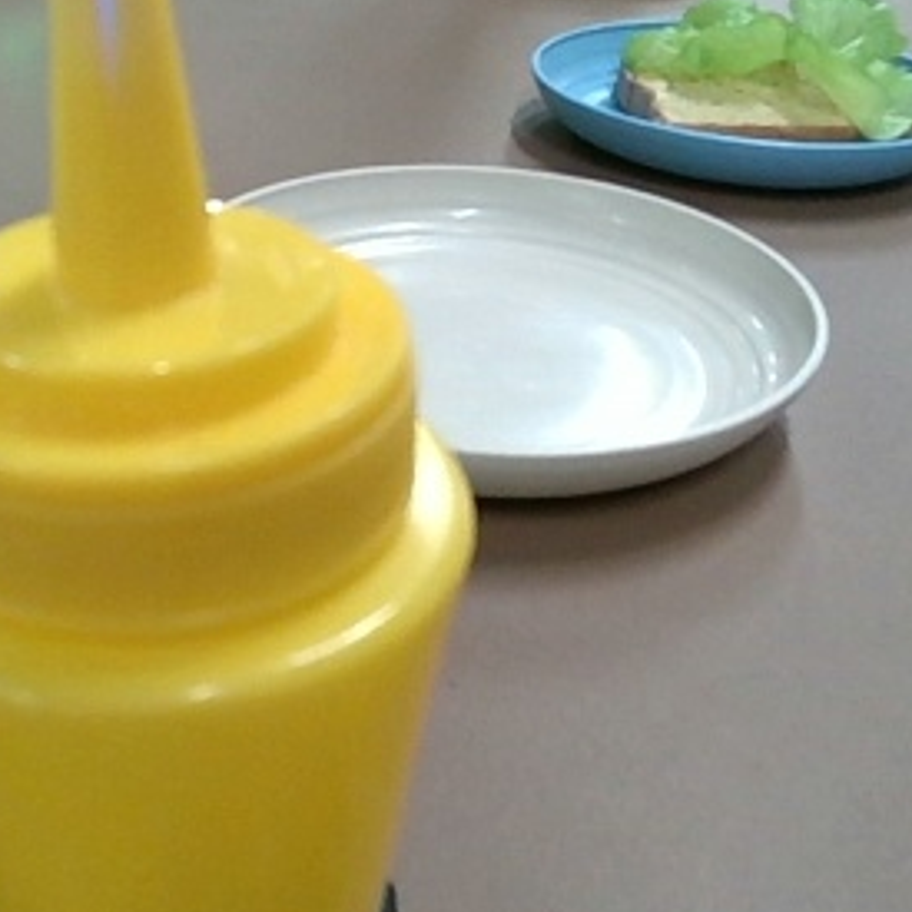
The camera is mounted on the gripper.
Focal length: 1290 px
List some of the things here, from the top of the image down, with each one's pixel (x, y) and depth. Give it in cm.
- bread slice: [800, 111]; 55.5 cm
- white plate: [575, 336]; 40.0 cm

